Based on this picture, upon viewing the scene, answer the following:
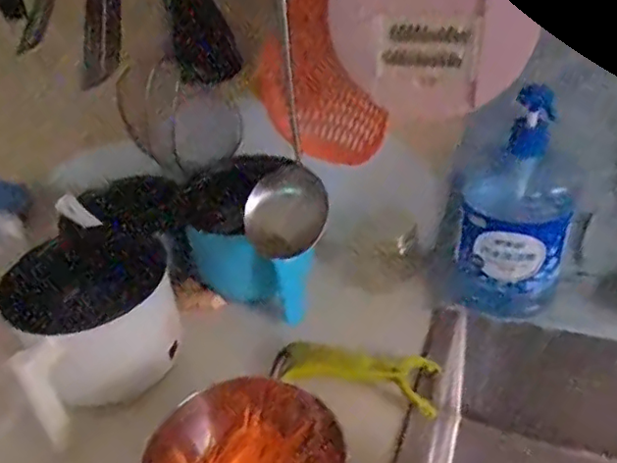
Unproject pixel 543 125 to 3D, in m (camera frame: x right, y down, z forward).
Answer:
(0.239, -0.108, 0.608)

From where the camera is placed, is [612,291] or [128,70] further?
[612,291]

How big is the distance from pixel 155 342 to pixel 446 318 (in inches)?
13.11

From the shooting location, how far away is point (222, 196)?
0.630 metres

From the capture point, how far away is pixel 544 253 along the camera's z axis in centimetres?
63.7

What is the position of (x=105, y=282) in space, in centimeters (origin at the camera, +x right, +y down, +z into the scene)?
(-22.8, 5.7, 67.3)

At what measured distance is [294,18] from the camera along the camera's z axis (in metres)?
0.533

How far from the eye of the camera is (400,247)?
703mm

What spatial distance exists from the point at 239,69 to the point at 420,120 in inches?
8.09

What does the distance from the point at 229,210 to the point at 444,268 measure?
0.260 meters

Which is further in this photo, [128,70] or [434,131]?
[434,131]

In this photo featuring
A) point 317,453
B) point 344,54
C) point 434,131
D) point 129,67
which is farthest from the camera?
point 434,131

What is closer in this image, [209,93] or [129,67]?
[129,67]

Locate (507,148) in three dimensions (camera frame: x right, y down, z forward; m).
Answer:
(0.207, -0.086, 0.622)

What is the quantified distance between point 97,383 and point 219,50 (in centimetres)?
36.1

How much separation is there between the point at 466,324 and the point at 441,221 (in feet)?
0.414

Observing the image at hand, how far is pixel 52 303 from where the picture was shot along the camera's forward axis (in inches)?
26.03

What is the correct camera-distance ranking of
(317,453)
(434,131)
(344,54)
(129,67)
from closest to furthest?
(129,67) < (317,453) < (344,54) < (434,131)

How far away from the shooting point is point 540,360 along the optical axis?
704mm

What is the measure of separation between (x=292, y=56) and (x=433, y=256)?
29.0 centimetres

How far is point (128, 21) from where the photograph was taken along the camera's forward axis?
0.410 metres

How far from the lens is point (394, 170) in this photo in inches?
26.11

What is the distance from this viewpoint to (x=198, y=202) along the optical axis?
24.58 inches
